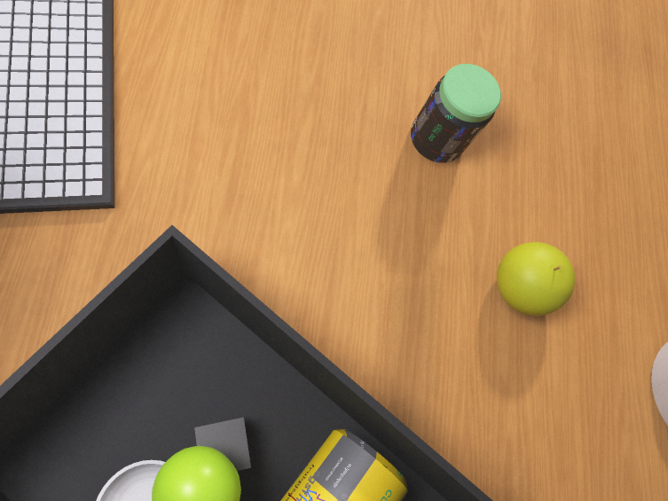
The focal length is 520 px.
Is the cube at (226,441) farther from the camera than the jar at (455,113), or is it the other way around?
the jar
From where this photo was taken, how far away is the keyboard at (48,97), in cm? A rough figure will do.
~56 centimeters
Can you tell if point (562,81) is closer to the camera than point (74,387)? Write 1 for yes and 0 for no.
0
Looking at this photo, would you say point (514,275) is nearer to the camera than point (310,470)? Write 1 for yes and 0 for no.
0
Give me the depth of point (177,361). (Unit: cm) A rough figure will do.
~52 centimeters
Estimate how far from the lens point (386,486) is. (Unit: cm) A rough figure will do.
~44 centimeters
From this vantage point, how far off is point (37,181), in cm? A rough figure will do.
~53 centimeters
